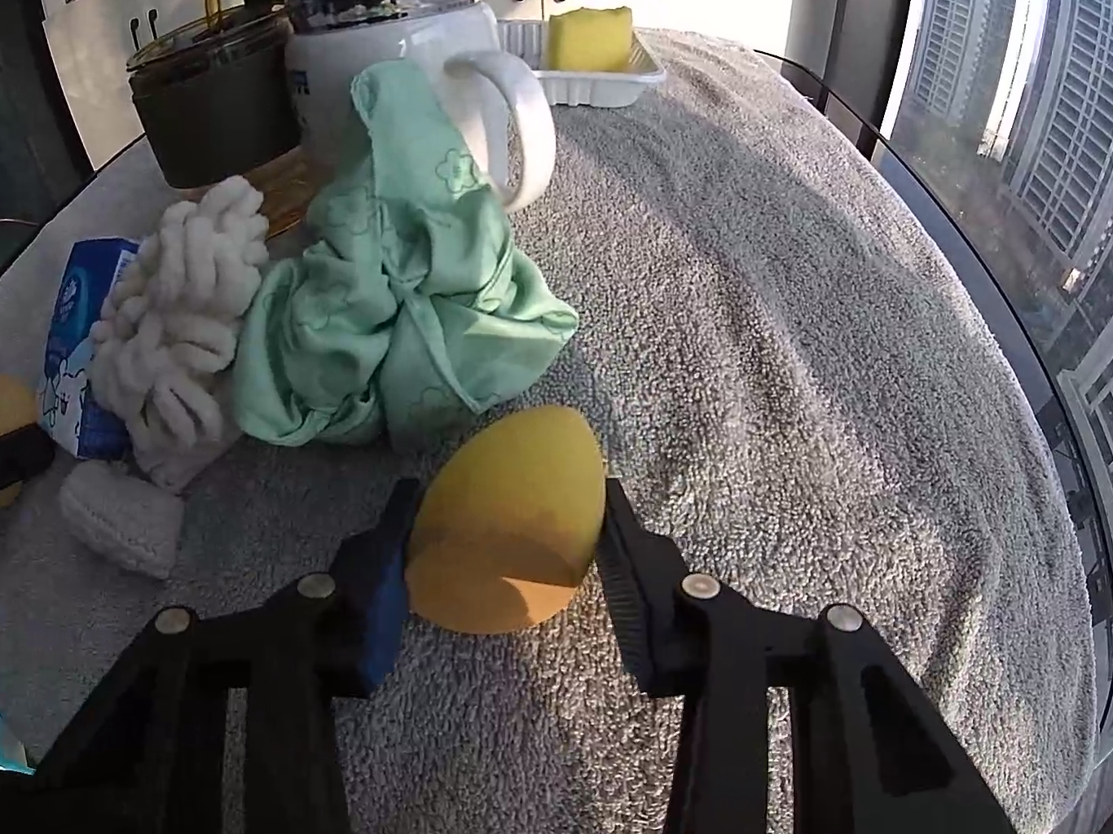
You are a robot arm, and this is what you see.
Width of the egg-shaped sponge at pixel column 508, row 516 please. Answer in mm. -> roughly 38 millimetres
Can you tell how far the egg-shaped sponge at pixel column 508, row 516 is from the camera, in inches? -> roughly 3.6 inches
